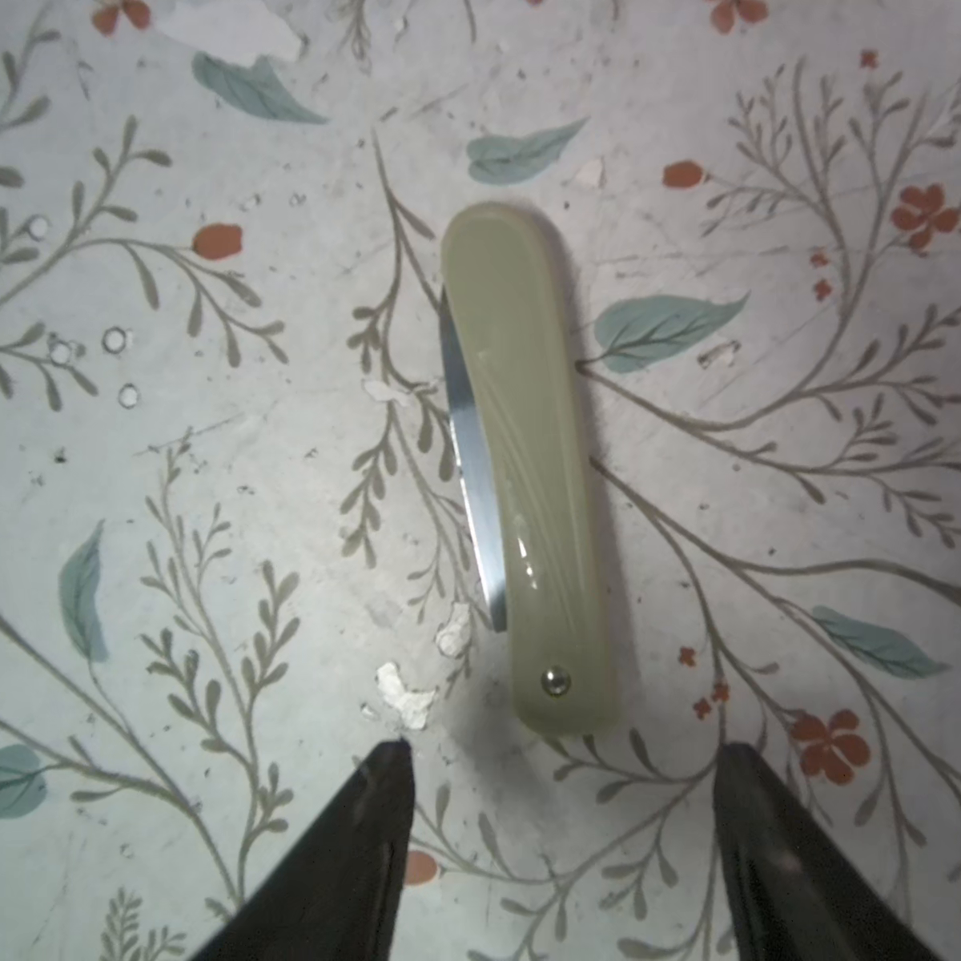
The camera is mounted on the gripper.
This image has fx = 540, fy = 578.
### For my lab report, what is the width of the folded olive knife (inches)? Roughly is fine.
1 in

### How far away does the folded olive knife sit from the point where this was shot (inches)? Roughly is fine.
4 in

